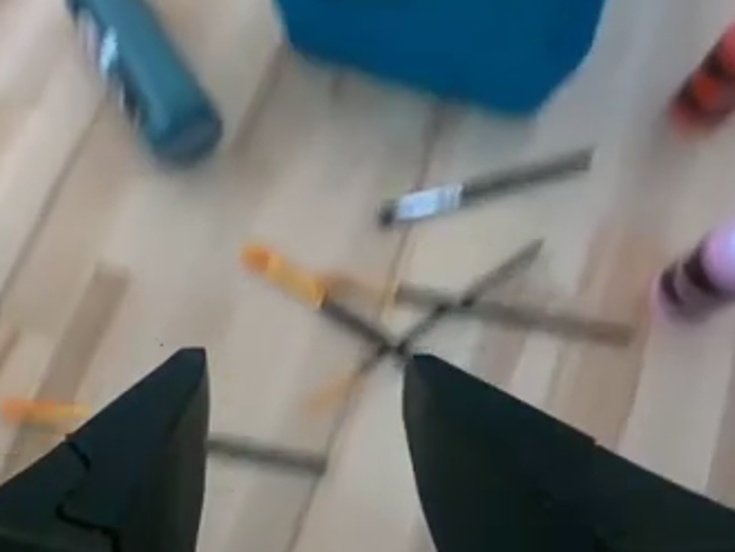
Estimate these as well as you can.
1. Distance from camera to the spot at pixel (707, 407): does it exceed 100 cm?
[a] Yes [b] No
[b] No
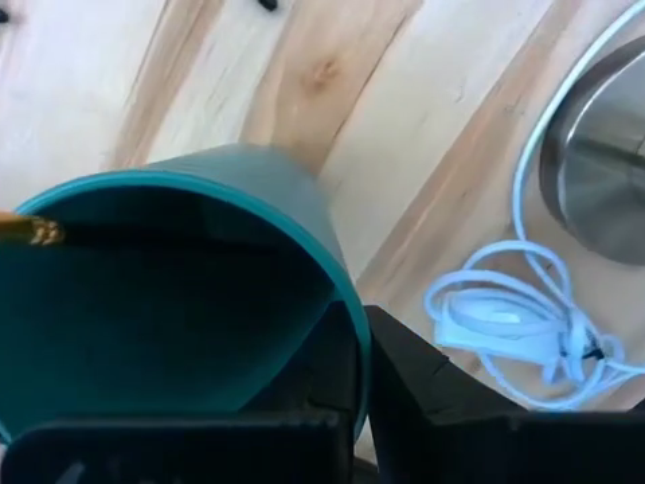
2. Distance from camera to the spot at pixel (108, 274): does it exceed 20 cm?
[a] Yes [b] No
[b] No
